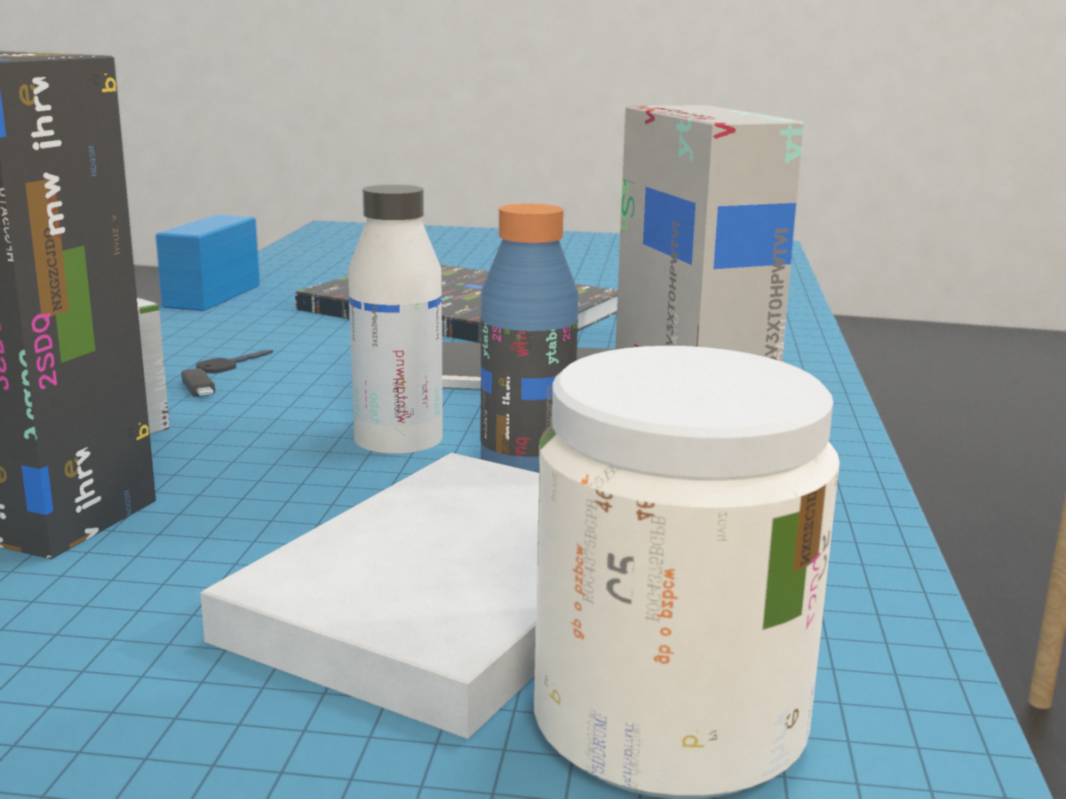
[request] Work out how far the block seen at column 207, row 262 is from the bottle seen at column 395, row 325. [centimeters]
[reply] 33.7 centimeters
[request] depth of the spot at pixel column 980, row 717
[centimeters]
[reply] 37.9 centimeters
[request] The spot at pixel column 980, row 717 to the box seen at column 401, row 597, how far (centimeters)?
[reply] 19.7 centimeters
[request] Between the box seen at column 401, row 597 and the block seen at column 207, row 262, which is nearer the lens?
[reply] the box
[request] Depth to the spot at pixel column 35, row 45, please. [centimeters]
[reply] 380.4 centimeters
[request] Guess how far the bottle seen at column 395, row 325 is from the lens. [centimeters]
[reply] 57.1 centimeters
[request] Is it the case that the spot at pixel column 871, row 392 is closer to the camera than the spot at pixel column 400, row 489?
[reply] no
